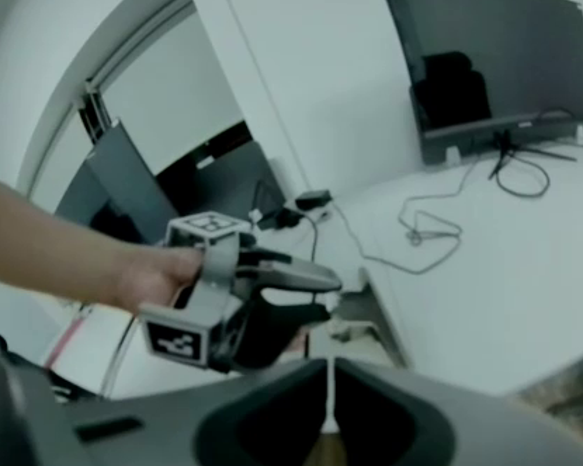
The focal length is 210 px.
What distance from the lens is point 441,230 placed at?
311 mm

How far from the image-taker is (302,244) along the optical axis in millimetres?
475

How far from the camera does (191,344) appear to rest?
0.139m

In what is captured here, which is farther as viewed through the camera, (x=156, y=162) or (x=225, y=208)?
(x=156, y=162)

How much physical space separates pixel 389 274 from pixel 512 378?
206 millimetres

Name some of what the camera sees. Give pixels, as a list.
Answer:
- monitor (493, 56)

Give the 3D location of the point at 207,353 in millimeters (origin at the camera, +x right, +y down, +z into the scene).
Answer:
(-67, 88, 143)

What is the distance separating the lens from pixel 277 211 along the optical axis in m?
0.535

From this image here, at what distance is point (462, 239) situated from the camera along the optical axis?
0.892 ft

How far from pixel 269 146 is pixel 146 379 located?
688mm

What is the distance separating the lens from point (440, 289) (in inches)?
8.78

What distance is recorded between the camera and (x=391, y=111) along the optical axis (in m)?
0.578

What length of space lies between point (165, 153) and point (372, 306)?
1.078 m

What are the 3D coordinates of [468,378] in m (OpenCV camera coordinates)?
(0.162, 0.135, 0.126)

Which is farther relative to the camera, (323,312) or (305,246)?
(305,246)

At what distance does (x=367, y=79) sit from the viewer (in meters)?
0.548

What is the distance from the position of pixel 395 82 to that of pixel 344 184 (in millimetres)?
369

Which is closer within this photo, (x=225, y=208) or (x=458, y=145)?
(x=458, y=145)
